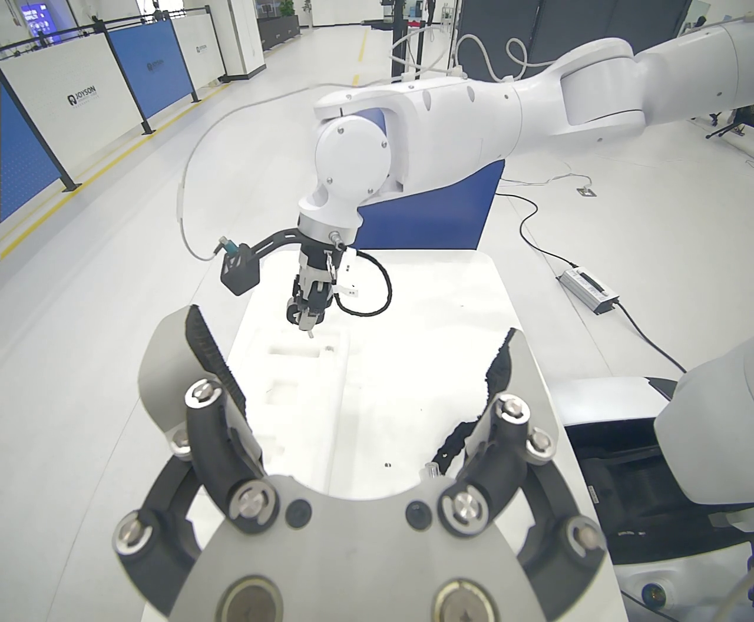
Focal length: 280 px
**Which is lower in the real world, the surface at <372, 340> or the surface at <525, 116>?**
surface at <372, 340>

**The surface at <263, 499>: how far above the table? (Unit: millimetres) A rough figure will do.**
396

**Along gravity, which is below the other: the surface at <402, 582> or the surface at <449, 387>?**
surface at <449, 387>

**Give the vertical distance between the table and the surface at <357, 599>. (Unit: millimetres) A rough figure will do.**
398

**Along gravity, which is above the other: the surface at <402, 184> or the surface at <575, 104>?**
surface at <575, 104>

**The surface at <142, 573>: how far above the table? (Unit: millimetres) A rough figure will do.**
390

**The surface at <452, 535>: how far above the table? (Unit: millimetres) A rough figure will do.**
395

